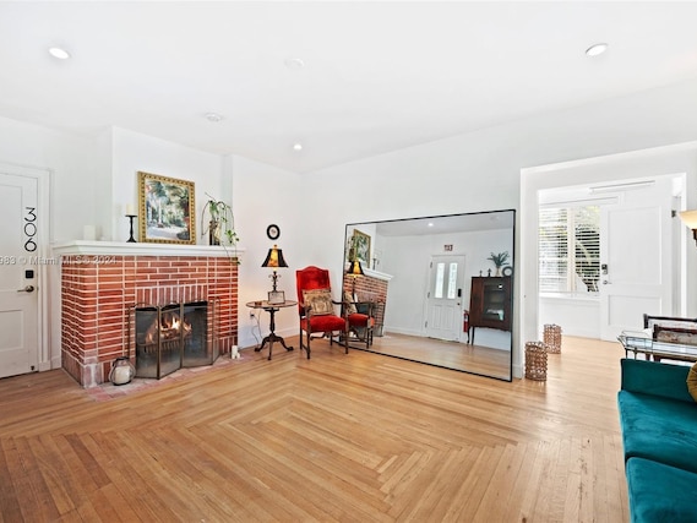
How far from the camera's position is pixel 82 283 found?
3.16m

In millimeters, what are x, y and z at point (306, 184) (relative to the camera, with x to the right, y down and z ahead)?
(-670, -1253, 5293)

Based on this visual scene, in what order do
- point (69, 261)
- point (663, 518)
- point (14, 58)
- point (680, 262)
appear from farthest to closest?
1. point (680, 262)
2. point (69, 261)
3. point (14, 58)
4. point (663, 518)

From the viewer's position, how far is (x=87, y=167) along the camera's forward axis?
378 centimetres

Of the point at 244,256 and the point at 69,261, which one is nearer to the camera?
the point at 69,261

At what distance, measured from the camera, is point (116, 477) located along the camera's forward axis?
1.82m

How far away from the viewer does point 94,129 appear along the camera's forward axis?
139 inches

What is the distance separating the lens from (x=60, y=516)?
1.56 meters

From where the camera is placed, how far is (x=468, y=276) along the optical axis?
364 cm

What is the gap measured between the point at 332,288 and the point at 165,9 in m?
3.65

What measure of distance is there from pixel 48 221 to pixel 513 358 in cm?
516

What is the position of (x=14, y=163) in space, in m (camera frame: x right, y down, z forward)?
(-3.39, -0.99, 3.34)

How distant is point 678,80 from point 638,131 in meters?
0.41

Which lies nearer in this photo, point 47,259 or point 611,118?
point 611,118

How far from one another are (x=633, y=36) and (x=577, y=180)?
7.03ft

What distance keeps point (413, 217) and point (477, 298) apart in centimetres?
124

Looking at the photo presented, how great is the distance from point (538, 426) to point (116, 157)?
15.3 feet

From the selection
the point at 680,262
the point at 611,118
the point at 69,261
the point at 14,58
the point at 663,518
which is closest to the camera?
the point at 663,518

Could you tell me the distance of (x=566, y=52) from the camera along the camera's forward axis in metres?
2.23

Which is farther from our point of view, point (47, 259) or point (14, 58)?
point (47, 259)

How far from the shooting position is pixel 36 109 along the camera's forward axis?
3095 millimetres

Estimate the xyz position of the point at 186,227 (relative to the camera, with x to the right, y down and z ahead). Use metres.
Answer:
(-2.01, -0.43, 4.08)

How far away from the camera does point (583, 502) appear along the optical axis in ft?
5.37
